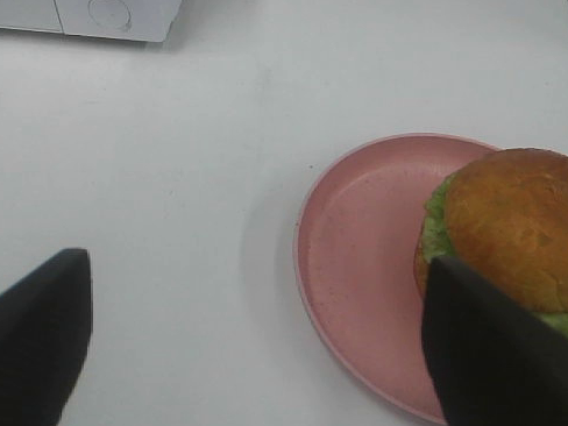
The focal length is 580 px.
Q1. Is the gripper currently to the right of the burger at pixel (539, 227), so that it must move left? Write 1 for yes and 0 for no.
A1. 0

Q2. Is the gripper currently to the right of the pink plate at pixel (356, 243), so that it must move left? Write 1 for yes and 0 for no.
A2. 0

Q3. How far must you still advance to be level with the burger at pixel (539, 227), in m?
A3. About 0.159m, forward only.

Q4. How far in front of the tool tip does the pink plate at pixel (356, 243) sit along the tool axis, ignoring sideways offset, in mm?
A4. 237mm more.

